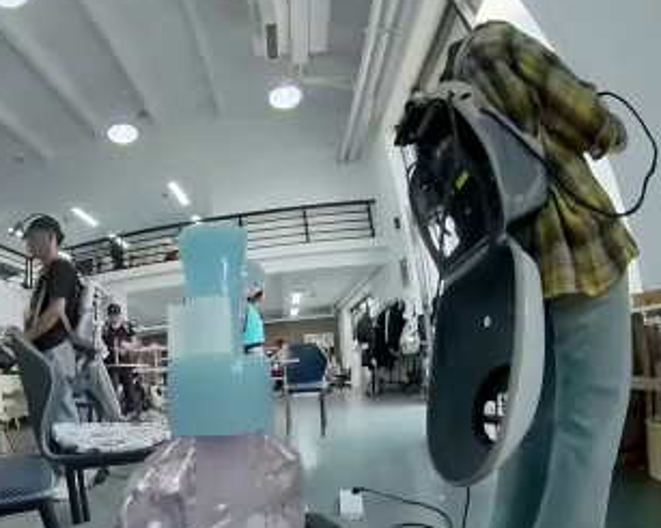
more distant of the point at 246,59 / the point at 317,106: the point at 317,106
measured depth of the point at 367,488: 4.3 feet
depth reading for the point at 52,481: 1.2 feet
straight-line distance the point at 317,106 to the point at 377,220: 7.4 feet
farther from camera (the point at 451,199 vs the point at 276,132): the point at 276,132
